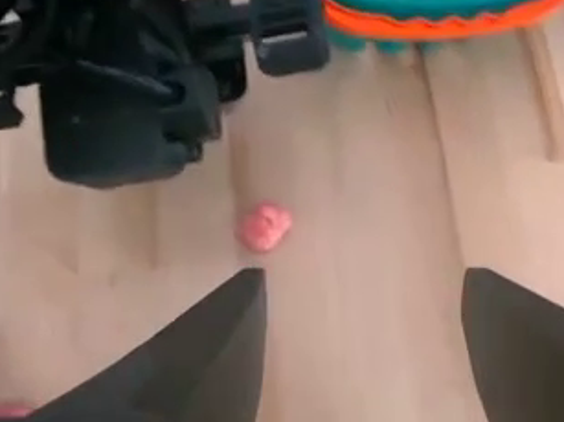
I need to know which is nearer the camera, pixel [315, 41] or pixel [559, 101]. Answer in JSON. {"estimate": "pixel [315, 41]"}
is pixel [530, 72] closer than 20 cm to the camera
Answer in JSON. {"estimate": false}
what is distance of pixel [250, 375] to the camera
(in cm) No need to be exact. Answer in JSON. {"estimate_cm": 9}
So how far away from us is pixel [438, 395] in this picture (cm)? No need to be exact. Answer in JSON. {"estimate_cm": 35}
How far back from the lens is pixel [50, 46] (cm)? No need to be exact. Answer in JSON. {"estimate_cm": 22}
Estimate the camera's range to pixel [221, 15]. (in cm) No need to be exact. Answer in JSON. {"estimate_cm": 28}
